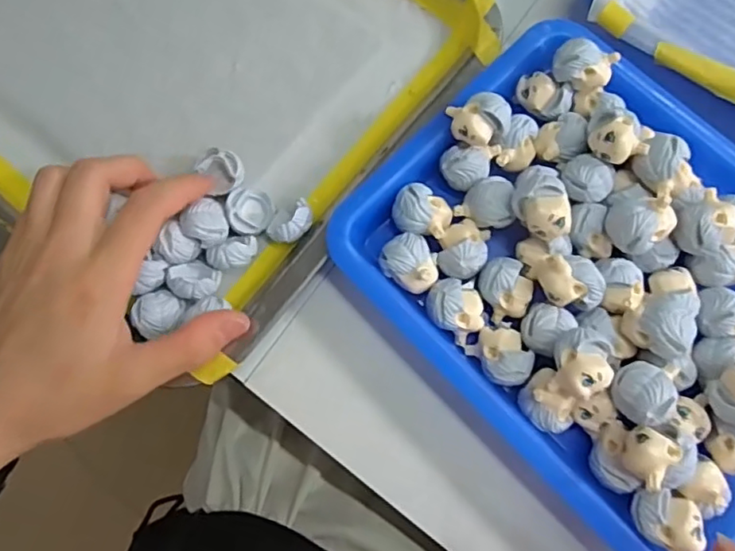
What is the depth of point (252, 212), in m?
0.28
